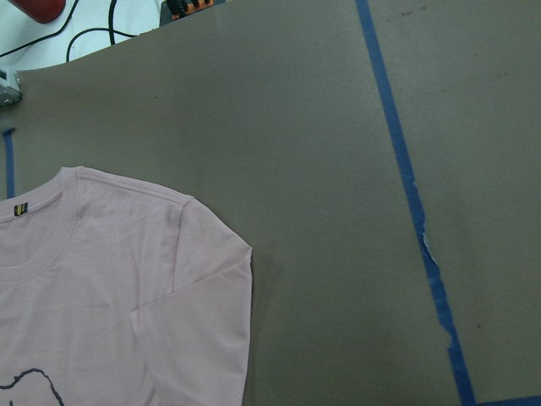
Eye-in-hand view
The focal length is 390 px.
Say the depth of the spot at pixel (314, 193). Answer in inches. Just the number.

13

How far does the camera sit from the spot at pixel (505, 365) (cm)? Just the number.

28

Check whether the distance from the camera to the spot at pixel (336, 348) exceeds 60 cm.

no

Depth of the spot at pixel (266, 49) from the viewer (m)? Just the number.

0.38

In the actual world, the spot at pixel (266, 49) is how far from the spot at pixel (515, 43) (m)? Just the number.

0.21

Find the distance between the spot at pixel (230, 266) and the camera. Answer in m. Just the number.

0.34

